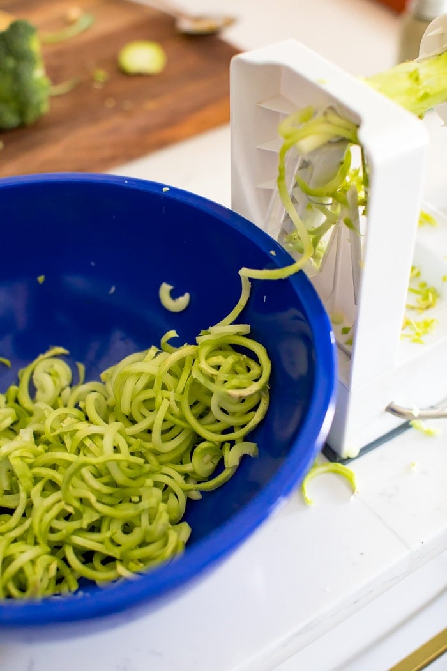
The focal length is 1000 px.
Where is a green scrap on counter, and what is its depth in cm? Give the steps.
Pixel: (327, 470)
Edge pixels: (301, 484), (352, 470)
Size in pixels = √((352 - 301)² + (484 - 470)²) = 53 px
Actual size ≈ 3.2 cm
Depth = focal length × actual size / size in pixels = 1000 × 3.2 / 53 = 60.4 cm
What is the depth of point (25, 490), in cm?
56.0
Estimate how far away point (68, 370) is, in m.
0.667
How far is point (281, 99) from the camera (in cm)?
55.8
